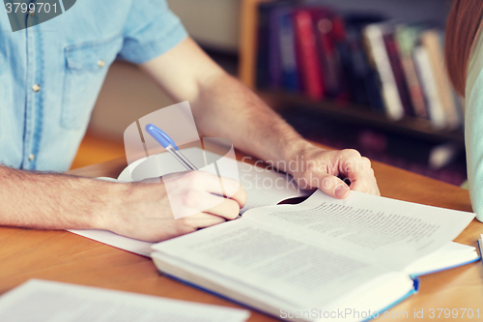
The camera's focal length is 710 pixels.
So how long's the open book @ (320, 254)? Reply in plain English.

Somewhere around 31.3cm.

So how long's the red book @ (308, 54)? Reply in plain English.

Somewhere around 22.0cm.

So how long's the book on shelf @ (440, 76)? Reply in plain English.

Somewhere around 22.2cm.

